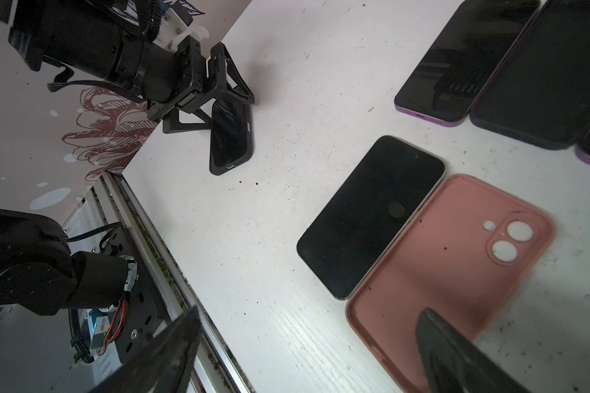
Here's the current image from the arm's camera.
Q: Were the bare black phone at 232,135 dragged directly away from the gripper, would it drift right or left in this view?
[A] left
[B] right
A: A
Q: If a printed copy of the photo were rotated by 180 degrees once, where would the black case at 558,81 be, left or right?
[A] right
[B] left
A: B
